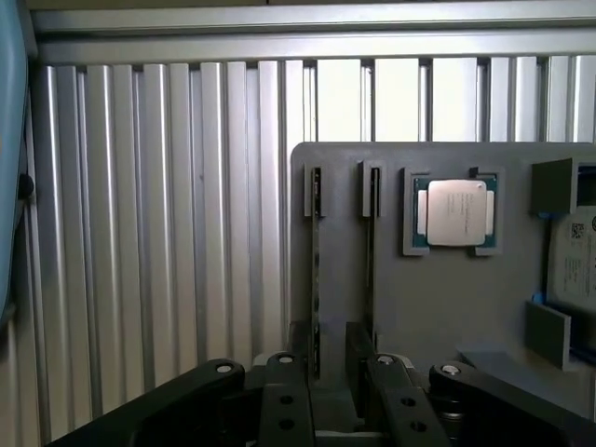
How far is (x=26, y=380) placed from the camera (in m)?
0.27

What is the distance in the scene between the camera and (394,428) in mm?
73

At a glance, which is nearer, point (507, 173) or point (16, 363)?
point (507, 173)

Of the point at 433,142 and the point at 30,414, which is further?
the point at 30,414

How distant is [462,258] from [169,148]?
21.8 cm

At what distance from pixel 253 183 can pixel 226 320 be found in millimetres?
100

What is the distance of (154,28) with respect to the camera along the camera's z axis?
252mm

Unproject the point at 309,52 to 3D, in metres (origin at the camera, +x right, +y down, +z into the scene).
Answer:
(0.009, -0.121, 0.253)

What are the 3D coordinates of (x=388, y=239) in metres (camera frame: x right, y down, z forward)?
(0.062, 0.008, 0.248)

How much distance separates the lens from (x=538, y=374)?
0.25 metres

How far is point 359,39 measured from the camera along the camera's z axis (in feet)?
0.82

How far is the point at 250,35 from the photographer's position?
255 mm

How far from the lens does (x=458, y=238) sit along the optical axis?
9.22 inches

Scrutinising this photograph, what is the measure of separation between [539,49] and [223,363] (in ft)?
0.94

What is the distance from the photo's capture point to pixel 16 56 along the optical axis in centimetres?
21.7

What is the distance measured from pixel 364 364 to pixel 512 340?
194 mm

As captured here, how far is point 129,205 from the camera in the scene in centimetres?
26.2

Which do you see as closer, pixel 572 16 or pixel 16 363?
pixel 572 16

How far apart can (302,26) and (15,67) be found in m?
0.18

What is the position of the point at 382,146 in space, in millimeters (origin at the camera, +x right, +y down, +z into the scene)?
(57, -55, 246)

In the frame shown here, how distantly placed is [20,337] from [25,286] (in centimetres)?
3.9
